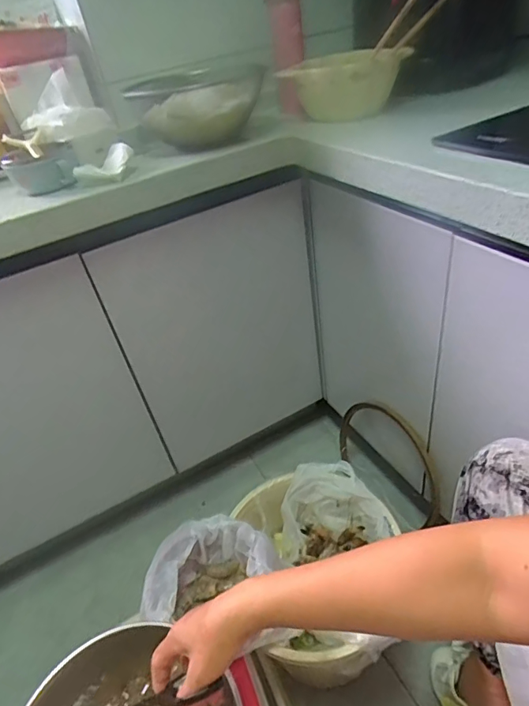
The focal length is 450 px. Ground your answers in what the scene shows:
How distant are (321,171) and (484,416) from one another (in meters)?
0.51

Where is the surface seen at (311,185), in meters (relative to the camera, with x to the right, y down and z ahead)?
(0.083, -0.297, 0.794)

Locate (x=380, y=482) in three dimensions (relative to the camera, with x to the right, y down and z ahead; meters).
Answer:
(0.288, 0.323, 1.115)

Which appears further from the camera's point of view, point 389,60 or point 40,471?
point 40,471

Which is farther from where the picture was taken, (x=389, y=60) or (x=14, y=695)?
(x=14, y=695)

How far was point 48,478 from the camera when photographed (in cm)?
101.5

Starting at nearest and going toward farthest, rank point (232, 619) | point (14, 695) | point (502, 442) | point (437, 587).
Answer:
1. point (437, 587)
2. point (232, 619)
3. point (502, 442)
4. point (14, 695)

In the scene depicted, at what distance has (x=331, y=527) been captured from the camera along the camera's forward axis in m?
0.80

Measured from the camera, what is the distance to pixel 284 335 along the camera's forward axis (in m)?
1.11

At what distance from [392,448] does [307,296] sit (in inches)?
16.10

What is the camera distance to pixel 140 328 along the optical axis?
1.03m

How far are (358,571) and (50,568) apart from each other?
3.307 feet

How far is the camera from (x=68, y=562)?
1.11 metres

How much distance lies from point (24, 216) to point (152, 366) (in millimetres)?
518

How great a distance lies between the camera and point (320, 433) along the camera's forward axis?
1286 mm

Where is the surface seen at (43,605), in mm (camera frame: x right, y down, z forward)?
(-511, 584, 1039)

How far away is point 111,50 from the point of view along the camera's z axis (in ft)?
3.29

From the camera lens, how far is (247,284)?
1.01 meters

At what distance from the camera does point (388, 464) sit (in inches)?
42.93

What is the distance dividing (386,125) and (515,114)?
0.22m

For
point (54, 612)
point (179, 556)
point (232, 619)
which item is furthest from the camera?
point (54, 612)

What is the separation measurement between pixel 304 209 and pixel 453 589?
0.70m

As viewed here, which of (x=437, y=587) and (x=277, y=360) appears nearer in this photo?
(x=437, y=587)
